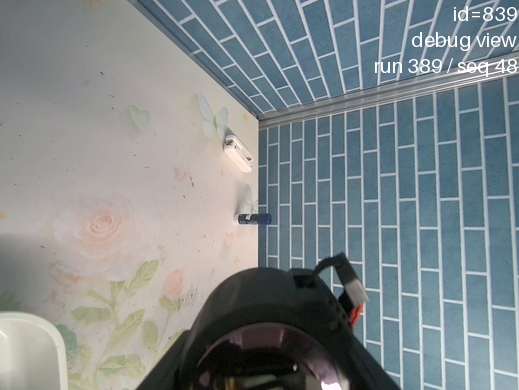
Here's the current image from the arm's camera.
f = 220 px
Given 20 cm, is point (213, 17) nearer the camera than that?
no

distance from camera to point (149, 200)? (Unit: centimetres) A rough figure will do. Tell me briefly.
I'd say 35 cm.

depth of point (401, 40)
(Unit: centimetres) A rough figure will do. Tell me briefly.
It's roughly 44 cm from the lens.

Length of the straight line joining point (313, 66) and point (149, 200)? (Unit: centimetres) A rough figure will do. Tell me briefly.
roughly 44 cm

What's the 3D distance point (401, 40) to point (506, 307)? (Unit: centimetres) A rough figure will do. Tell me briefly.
I'd say 56 cm.

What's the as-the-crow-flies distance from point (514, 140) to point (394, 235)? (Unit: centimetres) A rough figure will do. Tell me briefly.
About 30 cm, straight-line.

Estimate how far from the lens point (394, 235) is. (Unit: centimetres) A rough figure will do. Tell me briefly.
Approximately 54 cm.

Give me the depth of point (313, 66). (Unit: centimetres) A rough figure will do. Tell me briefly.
Roughly 51 cm.

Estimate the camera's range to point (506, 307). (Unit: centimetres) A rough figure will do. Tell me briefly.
I'd estimate 43 cm.

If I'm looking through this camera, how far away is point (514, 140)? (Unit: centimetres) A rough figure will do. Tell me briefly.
It's about 46 cm away.

